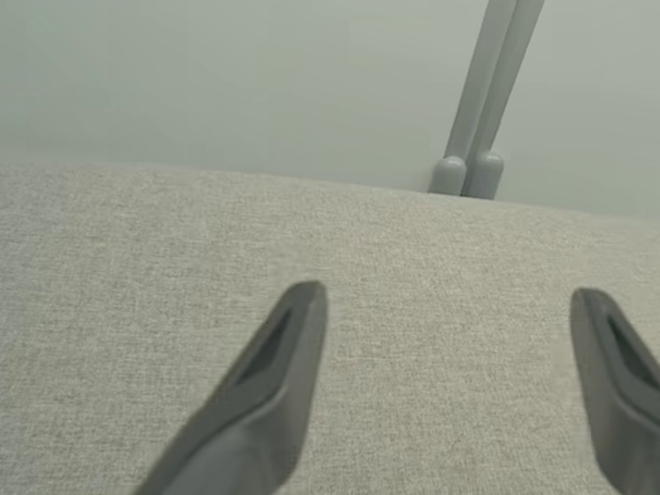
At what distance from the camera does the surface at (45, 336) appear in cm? 25.0 centimetres.
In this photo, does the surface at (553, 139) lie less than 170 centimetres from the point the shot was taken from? Yes.
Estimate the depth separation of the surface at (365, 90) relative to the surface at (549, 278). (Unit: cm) 31.0 centimetres.
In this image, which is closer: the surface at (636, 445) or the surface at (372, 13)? The surface at (636, 445).
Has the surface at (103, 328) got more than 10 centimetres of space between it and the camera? Yes.
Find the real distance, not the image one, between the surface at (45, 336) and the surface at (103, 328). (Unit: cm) 2.0 centimetres.
